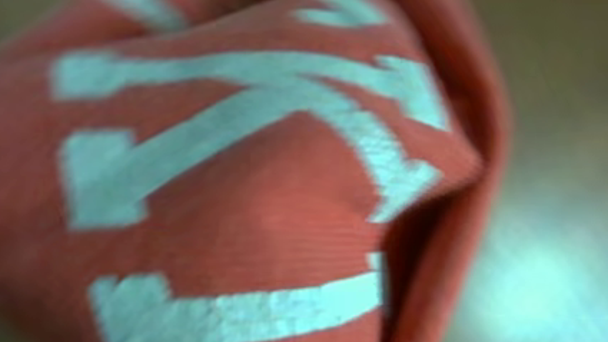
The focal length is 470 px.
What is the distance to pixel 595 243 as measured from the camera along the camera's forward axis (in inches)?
16.80

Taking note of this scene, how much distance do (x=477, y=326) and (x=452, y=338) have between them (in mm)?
25

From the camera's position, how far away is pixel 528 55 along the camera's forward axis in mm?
444

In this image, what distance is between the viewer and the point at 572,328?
0.403 m

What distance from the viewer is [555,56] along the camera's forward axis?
45.3 cm

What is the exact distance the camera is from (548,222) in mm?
415

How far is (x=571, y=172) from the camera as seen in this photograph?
0.434 m

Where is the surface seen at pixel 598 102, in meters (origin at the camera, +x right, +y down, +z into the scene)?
(0.291, -0.067, 0.458)

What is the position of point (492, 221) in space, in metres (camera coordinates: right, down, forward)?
(0.164, 0.044, 0.399)

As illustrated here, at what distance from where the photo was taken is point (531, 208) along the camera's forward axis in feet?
1.356

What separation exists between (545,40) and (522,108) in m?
0.077

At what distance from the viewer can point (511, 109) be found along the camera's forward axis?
42.6 centimetres

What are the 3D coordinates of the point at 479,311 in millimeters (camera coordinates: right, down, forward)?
(148, 118, 380)

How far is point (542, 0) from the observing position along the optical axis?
462mm
